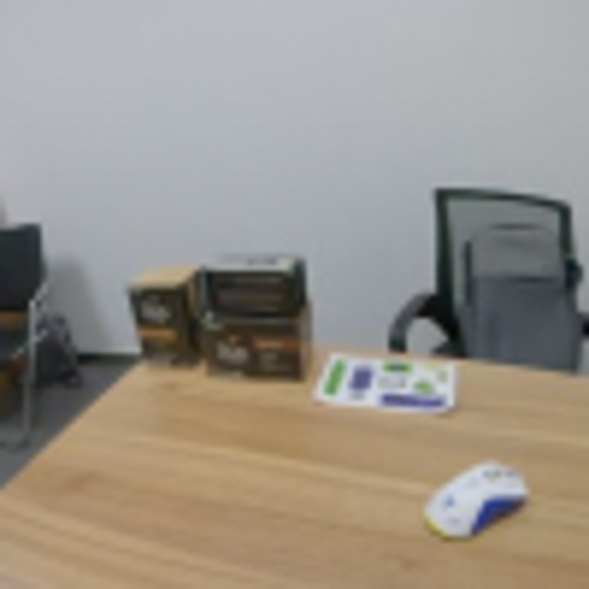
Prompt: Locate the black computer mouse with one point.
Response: I don't see any black computer mouse in this image.

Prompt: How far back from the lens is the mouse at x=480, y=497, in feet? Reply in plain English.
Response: The camera is 1.5 feet from the mouse at x=480, y=497.

